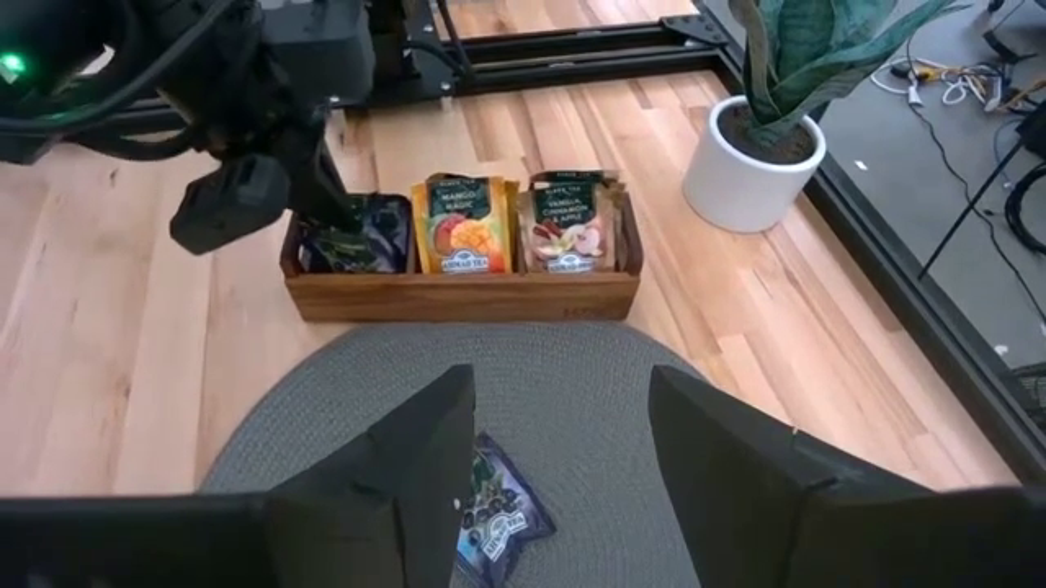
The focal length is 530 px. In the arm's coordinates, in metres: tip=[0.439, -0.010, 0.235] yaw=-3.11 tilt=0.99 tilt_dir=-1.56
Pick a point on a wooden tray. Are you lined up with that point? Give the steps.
Wooden tray: pixel (335, 296)
Going straight down, the gripper lands at: (523, 574)
Error right in the image ≈ -0.131 m
Error up in the image ≈ 0.167 m
Image right, in the arm's axes = (cos(yaw), sin(yaw)) = (cos(-3.11), sin(-3.11)) = (-1.000, -0.032)
Image up, in the arm's axes = (-sin(yaw), cos(yaw)) = (0.032, -1.000)
Move = error right · image right + error up · image up = -0.131 · (-1.000, -0.032) + 0.167 · (0.032, -1.000) = (0.136, -0.163) m
Target = tip + move = (0.439, -0.010) + (0.136, -0.163) = (0.575, -0.173) m
Length of the move = √(0.136² + (-0.163)²) = 0.212 m
Lined up (within 0.02 m)? 0.212 ≥ 0.02, so no
